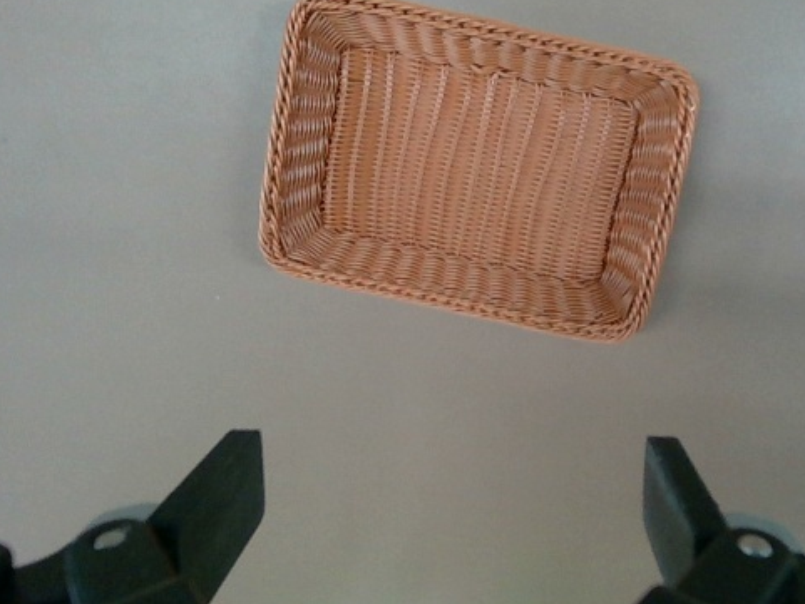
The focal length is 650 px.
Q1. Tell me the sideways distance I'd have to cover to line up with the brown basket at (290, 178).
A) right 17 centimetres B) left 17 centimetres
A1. B

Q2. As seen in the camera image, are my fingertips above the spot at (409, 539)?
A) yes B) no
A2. A

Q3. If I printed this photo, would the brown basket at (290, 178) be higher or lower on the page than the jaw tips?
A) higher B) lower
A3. A

